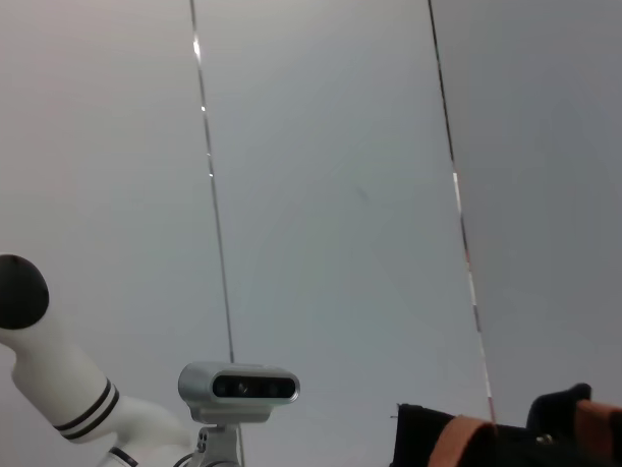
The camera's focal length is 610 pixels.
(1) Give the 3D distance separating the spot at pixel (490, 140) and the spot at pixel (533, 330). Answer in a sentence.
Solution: The segment joining the spot at pixel (490, 140) and the spot at pixel (533, 330) has a length of 26.5 centimeters.
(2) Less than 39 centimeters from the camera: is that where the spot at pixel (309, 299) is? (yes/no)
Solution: no
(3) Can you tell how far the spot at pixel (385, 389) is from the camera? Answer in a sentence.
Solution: Judging by eye, the spot at pixel (385, 389) is 90.2 centimeters from the camera.
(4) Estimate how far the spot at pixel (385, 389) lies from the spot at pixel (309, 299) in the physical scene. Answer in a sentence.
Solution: The Euclidean distance from the spot at pixel (309, 299) to the spot at pixel (385, 389) measures 17.6 centimeters.
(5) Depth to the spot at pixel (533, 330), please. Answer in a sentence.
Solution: The camera sees the spot at pixel (533, 330) at a depth of 83.1 centimeters.
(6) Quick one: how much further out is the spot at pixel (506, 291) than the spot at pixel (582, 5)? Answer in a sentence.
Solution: In this image, the spot at pixel (506, 291) is behind the spot at pixel (582, 5) by roughly 15.1 centimeters.
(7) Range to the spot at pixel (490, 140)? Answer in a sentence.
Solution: From where the picture was taken, the spot at pixel (490, 140) is about 86.0 centimeters away.
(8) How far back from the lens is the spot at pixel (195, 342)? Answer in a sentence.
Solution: Measured from the camera, the spot at pixel (195, 342) is 82.4 centimeters away.
